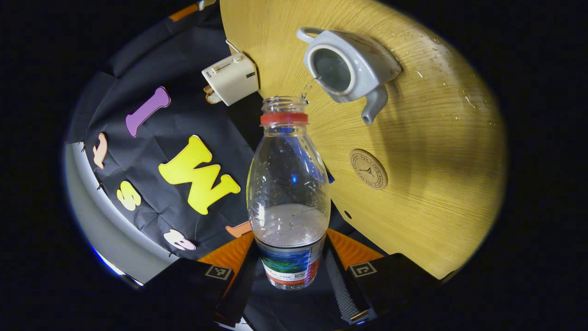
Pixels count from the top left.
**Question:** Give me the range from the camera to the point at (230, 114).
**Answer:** 60.5 centimetres.

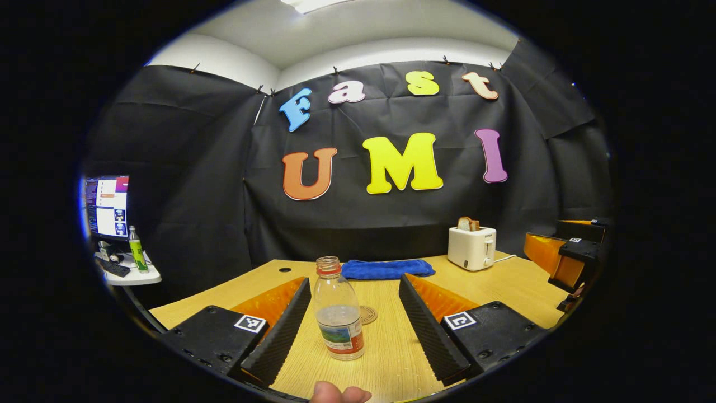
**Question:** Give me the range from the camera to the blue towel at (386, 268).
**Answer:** 61.5 centimetres.

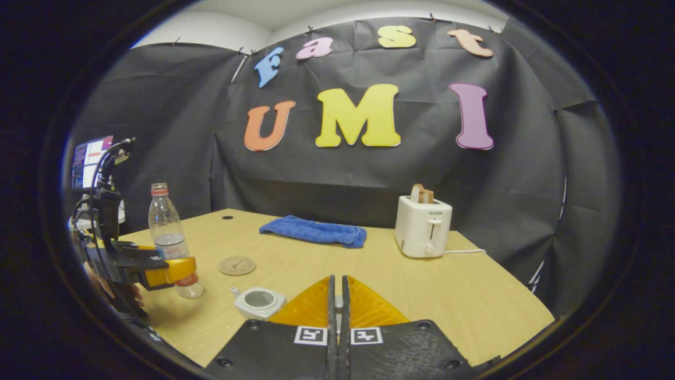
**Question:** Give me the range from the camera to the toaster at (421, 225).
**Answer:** 41.4 centimetres.

